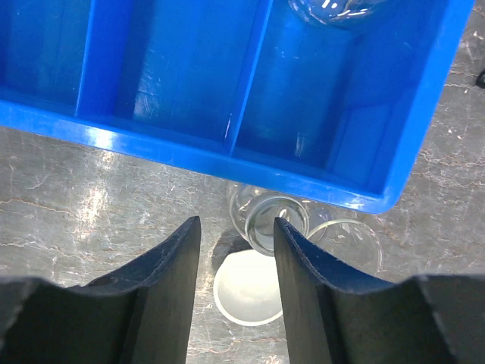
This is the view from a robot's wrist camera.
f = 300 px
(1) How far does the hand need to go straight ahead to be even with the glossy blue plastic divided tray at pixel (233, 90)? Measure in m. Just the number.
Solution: 0.107
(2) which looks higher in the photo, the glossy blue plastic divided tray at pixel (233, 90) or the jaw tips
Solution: the glossy blue plastic divided tray at pixel (233, 90)
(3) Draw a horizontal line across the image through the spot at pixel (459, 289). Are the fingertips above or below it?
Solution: above
